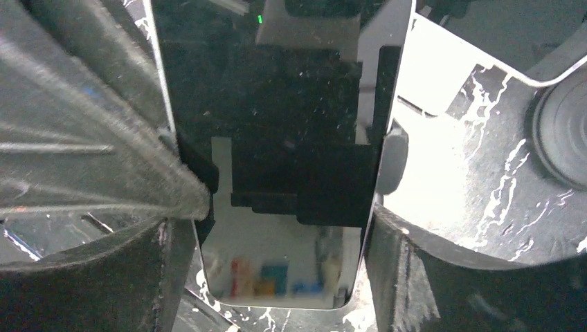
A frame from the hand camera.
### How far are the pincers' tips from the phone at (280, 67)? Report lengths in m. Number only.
0.086

